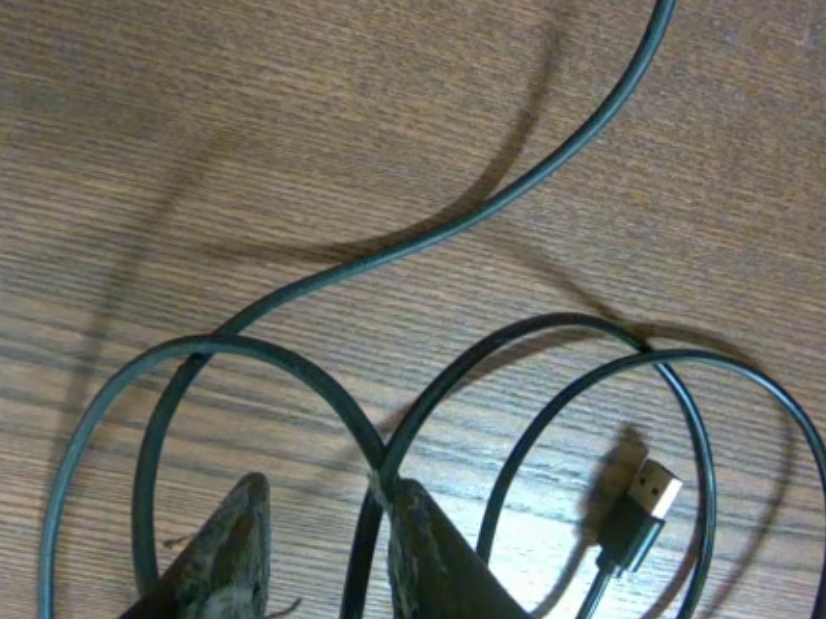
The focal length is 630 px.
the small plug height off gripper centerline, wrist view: 6.8 centimeters down
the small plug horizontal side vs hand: right
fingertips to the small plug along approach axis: 6.0 centimeters
